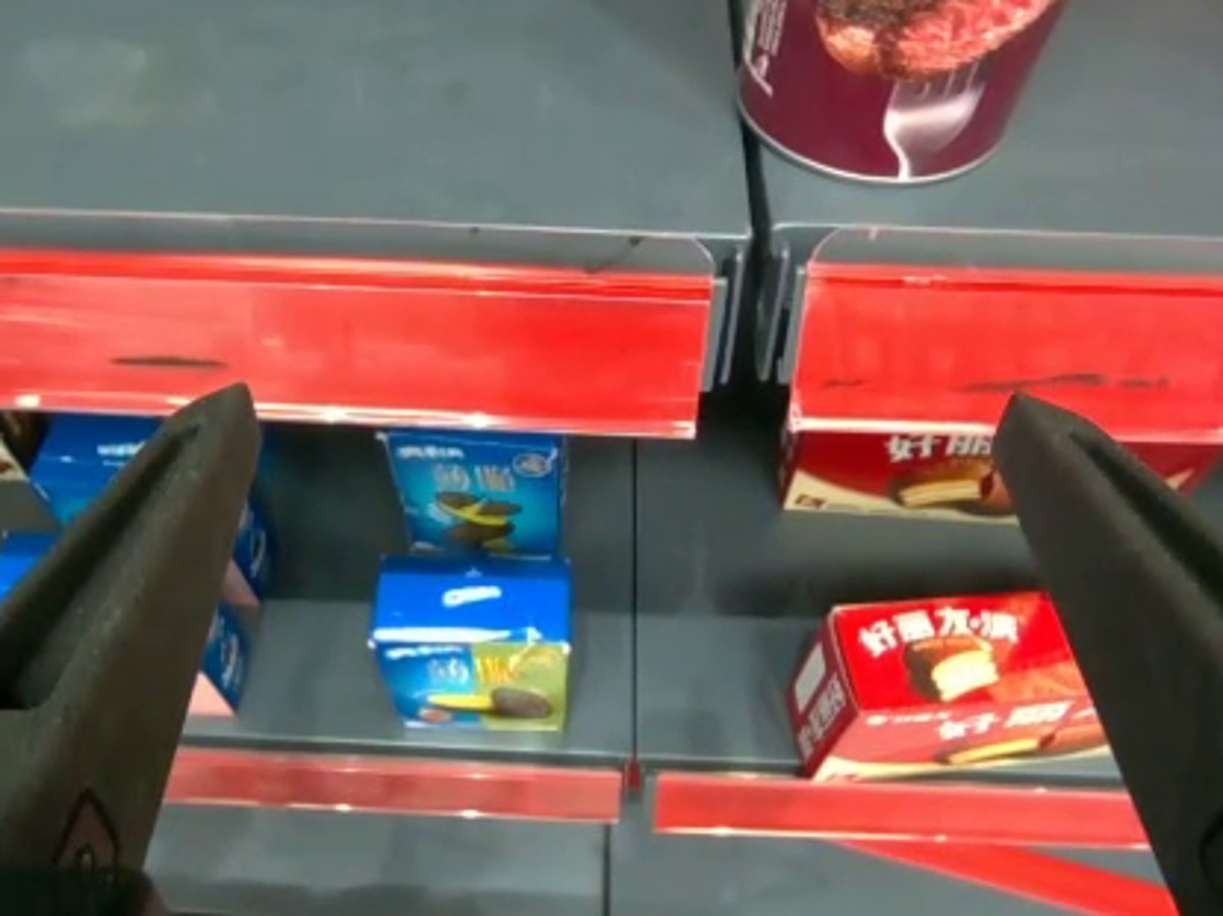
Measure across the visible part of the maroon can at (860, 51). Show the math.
Actual size ≈ 5.9 cm
Edges: (747, 51), (1038, 51)
Size in the image = 1038 − 747 = 291 px
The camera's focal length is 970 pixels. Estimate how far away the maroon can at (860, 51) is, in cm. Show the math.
Depth = focal length × actual size / size in the image = 970 × 5.9 / 291 = 19.7 cm
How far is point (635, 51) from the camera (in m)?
0.247
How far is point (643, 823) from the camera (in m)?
0.577
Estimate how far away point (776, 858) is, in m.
0.588
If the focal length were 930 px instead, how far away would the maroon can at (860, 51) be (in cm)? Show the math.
Depth = focal length × actual size / size in the image = 930 × 5.9 / 291 = 18.9 cm
